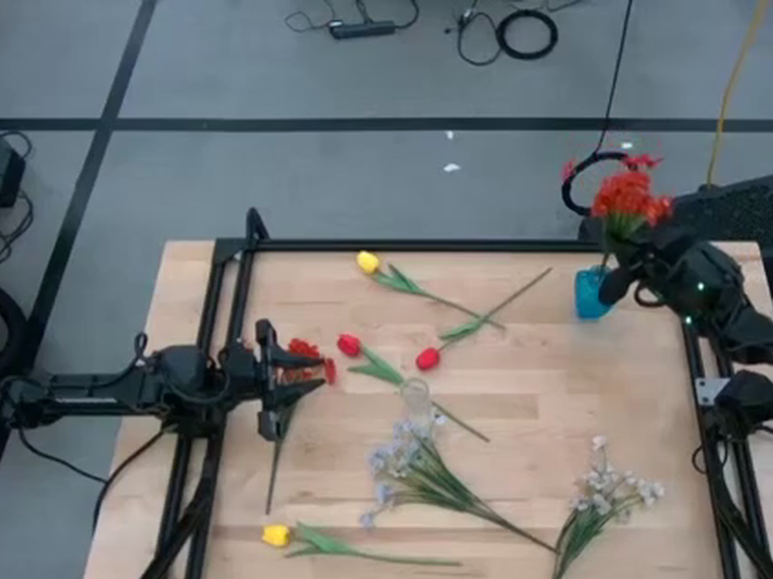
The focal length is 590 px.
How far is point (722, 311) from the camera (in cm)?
81.2
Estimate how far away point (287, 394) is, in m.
0.858
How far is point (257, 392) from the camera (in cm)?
84.9
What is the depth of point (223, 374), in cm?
85.8
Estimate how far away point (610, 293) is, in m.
0.873
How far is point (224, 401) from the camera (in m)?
0.864
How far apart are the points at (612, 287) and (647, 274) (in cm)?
6.7
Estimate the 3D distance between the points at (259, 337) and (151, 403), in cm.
17.8
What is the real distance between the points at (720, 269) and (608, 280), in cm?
15.3
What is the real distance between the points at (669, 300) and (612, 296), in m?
0.083
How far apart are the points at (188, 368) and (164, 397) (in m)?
0.080
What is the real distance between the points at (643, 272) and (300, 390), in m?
0.546
